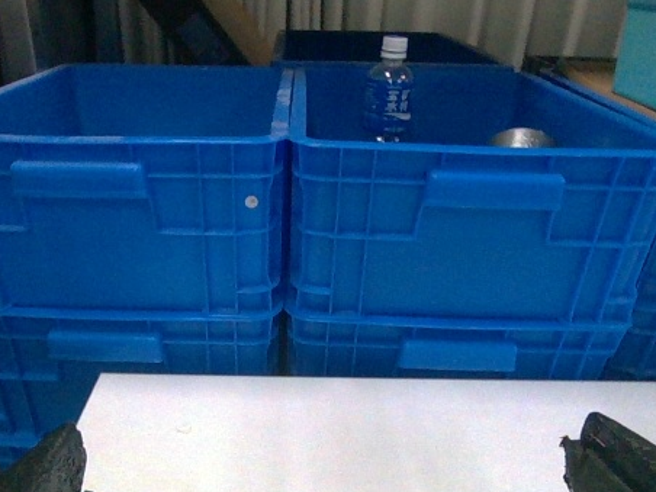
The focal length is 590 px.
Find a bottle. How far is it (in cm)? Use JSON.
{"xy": [386, 89], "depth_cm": 72.8}
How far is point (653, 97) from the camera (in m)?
0.569
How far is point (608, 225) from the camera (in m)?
0.475
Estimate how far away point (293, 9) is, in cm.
176.4
